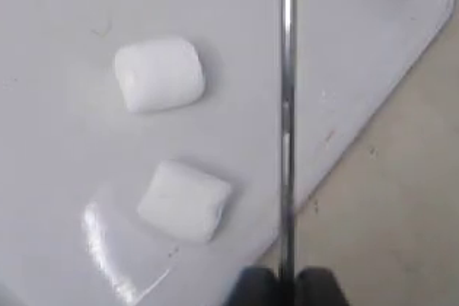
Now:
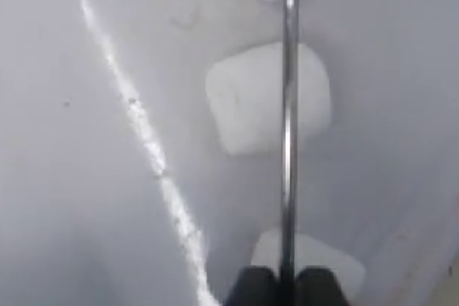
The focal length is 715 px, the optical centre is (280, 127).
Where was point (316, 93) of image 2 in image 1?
[190, 68]
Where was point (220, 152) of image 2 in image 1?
[124, 112]
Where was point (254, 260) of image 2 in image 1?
[150, 184]
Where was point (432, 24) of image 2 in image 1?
[290, 36]
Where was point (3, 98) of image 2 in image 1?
out of view
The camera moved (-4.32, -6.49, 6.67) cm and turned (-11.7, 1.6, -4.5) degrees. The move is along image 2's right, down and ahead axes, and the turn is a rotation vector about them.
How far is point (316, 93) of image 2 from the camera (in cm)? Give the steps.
In image 1: (190, 68)
Lens distortion: small
Without the rotation = (190, 68) rotated by (11.7, -1.6, 4.5) degrees = (177, -92)
Parallax in y = -92 − 93 = -185 px
Pixels from centre = -92 − 127 = -219 px
Depth = (focal length × move down − pixels from centre × move ahead) / parallax = (715 × (-6.49) − (-219) × 6.67) / (-185) = (-4640.35 − (-1460.73)) / (-185) = -3179.62 / (-185) = 17.2 cm
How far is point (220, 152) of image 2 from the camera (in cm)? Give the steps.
In image 1: (124, 112)
Lens distortion: small
Without the rotation = (124, 112) rotated by (11.7, -1.6, 4.5) degrees = (106, -51)
Parallax in y = -51 − 152 = -203 px
Pixels from centre = -51 − 127 = -178 px
Depth = (focal length × move down − pixels from centre × move ahead) / parallax = (715 × (-6.49) − (-178) × 6.67) / (-203) = (-4640.35 − (-1187.26)) / (-203) = -3453.09 / (-203) = 17.0 cm
